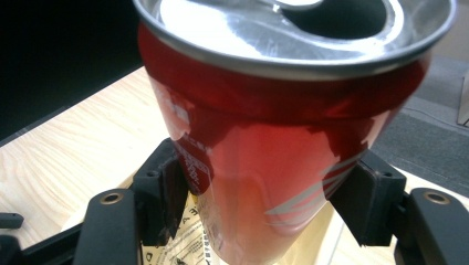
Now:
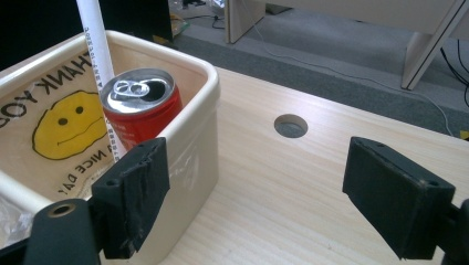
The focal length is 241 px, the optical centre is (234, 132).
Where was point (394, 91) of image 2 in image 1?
[448, 126]
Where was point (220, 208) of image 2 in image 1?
out of view
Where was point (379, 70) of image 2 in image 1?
[431, 101]
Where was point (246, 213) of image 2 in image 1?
out of view
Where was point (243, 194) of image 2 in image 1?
out of view
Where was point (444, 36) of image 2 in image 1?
out of view
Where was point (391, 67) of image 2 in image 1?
[444, 99]
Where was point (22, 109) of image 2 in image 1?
hidden
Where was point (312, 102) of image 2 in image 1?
hidden
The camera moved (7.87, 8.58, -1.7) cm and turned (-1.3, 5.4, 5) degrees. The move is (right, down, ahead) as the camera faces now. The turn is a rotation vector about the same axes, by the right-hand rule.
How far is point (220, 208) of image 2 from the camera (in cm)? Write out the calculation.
Same point in image 1: out of view, so can't triangulate
Estimated depth ≈ 27.4 cm
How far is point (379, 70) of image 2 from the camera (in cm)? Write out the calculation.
Same point in image 1: (431, 101)
Lens distortion: small
Corrected for the turn = (431, 101) rotated by (1.3, -5.4, -5) degrees = (393, 83)
Parallax in x = 393 − 379 = 14 px
Pixels from centre = 393 − 234 = 159 px
Depth = (focal length × move right − pixels from centre × move ahead) ÷ parallax = (241 × 7.87 − 159 × (-1.7)) ÷ 14 = (1896.67 − (-270.3)) ÷ 14 = 2166.97 ÷ 14 = 154.8 cm
